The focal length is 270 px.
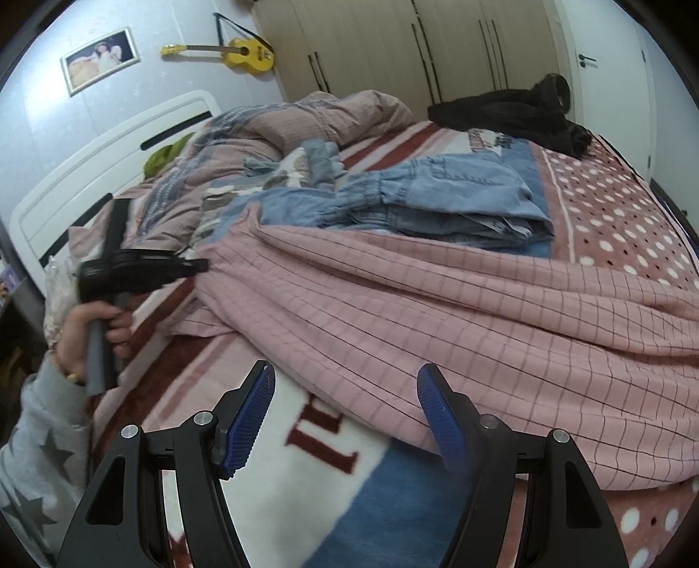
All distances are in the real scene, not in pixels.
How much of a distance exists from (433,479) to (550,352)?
105 millimetres

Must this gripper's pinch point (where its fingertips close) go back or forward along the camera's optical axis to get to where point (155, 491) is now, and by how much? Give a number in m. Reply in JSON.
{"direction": "back", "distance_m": 0.079}

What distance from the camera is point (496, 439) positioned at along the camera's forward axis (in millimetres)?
63

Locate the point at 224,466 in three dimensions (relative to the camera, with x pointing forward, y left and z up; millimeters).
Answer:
(60, 34, -47)

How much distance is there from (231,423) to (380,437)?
111mm

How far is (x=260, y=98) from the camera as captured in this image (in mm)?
1671

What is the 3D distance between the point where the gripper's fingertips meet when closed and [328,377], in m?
0.050

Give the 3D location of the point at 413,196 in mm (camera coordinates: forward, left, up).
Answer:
(253, -70, 102)

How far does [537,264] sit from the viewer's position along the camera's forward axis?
182 mm

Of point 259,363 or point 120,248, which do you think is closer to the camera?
point 259,363

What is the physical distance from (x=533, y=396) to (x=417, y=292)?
11.5 centimetres

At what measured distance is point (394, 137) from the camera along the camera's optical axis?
2.424 ft

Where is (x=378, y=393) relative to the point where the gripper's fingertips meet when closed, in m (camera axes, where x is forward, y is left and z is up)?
(0.024, -0.019, -0.020)

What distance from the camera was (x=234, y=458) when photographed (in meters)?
0.066

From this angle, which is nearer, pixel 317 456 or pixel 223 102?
pixel 317 456

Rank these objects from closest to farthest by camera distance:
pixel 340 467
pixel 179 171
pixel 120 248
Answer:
1. pixel 340 467
2. pixel 120 248
3. pixel 179 171

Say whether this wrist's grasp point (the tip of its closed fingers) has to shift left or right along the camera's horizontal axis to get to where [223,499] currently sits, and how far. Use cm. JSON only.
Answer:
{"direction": "left", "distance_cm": 3.1}

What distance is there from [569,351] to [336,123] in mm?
842

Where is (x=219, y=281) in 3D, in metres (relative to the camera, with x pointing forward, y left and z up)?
(0.309, 0.155, 0.021)

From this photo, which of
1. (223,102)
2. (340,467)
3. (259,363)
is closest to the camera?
(259,363)

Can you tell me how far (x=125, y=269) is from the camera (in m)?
0.203

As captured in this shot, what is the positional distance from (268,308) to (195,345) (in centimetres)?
10.9

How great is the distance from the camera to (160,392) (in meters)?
0.232

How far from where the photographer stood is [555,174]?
34.3 cm

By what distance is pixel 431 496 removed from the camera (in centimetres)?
11.6

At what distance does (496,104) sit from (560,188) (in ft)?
1.550

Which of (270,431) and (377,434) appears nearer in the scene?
(377,434)
